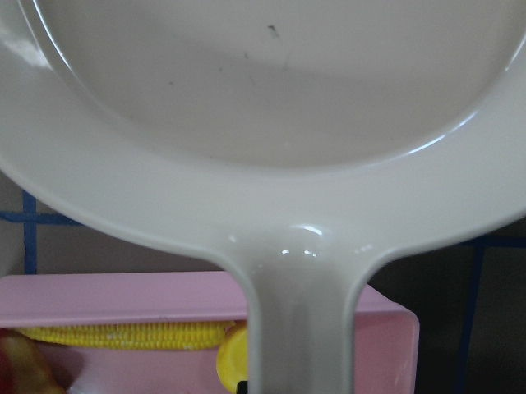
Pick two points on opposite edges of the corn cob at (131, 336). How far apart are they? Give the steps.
Actual size ≈ 15.6 cm
Edges: (34, 339), (224, 335)
Size in pixels = √((224 - 34)² + (339 - 335)²) = 190 px
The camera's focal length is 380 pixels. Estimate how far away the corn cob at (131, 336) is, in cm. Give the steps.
Depth = focal length · actual size / size in pixels = 380 · 15.6 / 190 = 31.2 cm
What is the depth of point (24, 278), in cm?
31.2
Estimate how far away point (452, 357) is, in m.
0.365
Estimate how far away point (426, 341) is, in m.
0.360
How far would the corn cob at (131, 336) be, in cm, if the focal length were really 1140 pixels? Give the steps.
Depth = focal length · actual size / size in pixels = 1140 · 15.6 / 190 = 93.6 cm
